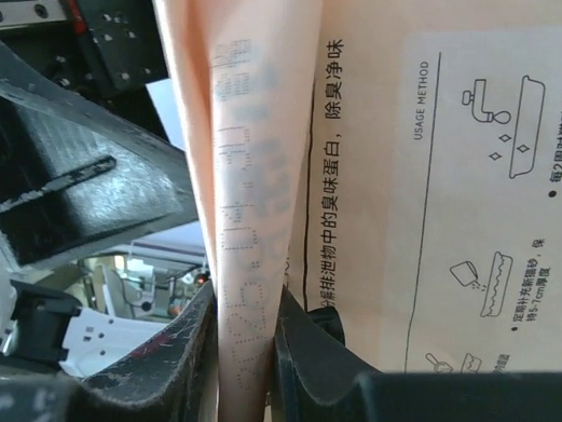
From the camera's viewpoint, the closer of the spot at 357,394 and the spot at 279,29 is the spot at 357,394.
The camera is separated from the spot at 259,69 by 0.108 meters.
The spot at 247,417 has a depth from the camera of 0.110 meters.
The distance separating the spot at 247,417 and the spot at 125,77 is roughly 0.161 meters.
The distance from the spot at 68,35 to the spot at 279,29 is 0.140 meters.
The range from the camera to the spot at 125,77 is 0.210 meters.
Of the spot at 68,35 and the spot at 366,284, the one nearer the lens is the spot at 366,284.
